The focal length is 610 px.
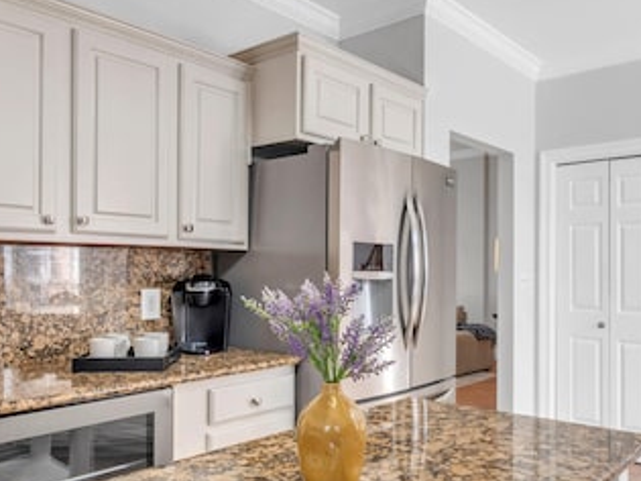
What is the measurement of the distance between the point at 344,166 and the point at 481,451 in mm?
1551

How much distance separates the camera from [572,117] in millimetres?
4241

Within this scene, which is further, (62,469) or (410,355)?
(410,355)

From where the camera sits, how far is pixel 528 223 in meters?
4.28

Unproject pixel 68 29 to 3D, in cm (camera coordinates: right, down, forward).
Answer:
(-87, -74, 230)

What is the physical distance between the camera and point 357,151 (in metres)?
2.60

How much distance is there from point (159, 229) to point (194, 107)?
0.55m

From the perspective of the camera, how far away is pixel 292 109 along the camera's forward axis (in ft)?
8.91

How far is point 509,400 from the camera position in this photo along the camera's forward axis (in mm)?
4036

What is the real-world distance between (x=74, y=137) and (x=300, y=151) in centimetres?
100

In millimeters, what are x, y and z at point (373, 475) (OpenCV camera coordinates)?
(100, 426, 1081)

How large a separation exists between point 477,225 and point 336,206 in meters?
6.26

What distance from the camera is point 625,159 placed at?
3.98 metres

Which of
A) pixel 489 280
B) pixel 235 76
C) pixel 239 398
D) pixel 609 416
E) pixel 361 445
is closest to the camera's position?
pixel 361 445

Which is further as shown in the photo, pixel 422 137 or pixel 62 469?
pixel 422 137

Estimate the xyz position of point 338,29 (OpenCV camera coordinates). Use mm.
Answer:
(132, -1276, 3753)

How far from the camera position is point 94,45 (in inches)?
93.3

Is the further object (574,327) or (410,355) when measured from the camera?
(574,327)

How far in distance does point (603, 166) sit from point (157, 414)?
11.2 ft

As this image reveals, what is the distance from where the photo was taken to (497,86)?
13.2 ft

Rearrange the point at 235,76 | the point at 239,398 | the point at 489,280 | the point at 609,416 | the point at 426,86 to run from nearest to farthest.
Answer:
the point at 239,398 → the point at 235,76 → the point at 426,86 → the point at 609,416 → the point at 489,280

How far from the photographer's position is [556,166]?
14.2 ft

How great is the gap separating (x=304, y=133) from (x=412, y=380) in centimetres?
126
